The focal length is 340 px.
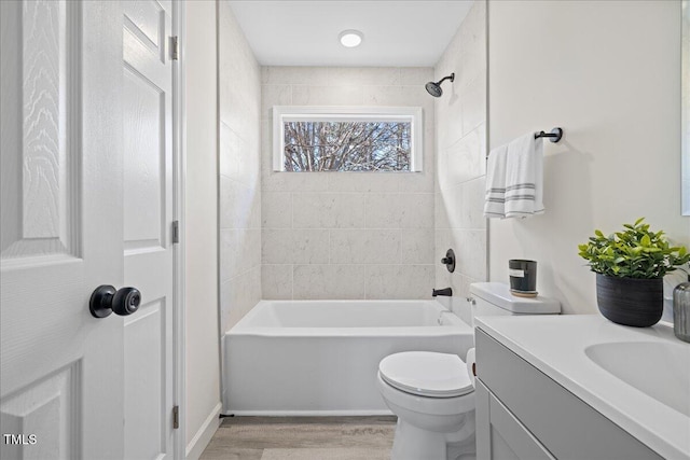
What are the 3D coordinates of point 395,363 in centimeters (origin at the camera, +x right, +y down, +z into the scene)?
(24, 63, 161)

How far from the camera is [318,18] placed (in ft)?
7.53

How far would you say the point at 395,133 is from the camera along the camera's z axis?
10.1 feet

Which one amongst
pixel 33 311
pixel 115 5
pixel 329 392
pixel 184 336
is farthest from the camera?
pixel 329 392

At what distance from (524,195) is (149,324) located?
1.52 m

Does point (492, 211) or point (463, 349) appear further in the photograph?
point (463, 349)

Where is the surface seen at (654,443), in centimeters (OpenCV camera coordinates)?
(39, 27, 42)

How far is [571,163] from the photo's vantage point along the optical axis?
1.26 meters

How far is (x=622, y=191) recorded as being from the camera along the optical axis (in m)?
1.04

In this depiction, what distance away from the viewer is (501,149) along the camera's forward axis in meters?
1.56

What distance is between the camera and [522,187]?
1360 millimetres

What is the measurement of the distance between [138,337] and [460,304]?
1914 mm

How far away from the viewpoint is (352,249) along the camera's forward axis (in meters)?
2.98

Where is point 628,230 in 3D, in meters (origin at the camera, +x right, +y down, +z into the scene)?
(0.81, 0.00, 0.98)

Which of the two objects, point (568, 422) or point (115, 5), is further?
point (115, 5)

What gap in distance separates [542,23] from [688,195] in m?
0.99

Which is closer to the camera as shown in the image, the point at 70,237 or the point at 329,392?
the point at 70,237

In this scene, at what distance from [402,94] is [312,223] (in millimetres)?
1378

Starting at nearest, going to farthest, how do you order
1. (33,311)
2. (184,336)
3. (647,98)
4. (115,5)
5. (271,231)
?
(33,311) → (115,5) → (647,98) → (184,336) → (271,231)

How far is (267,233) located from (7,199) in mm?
2470

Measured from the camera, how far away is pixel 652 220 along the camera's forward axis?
0.94 m

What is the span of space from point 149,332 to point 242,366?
0.90 meters

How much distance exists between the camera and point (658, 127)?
36.2 inches
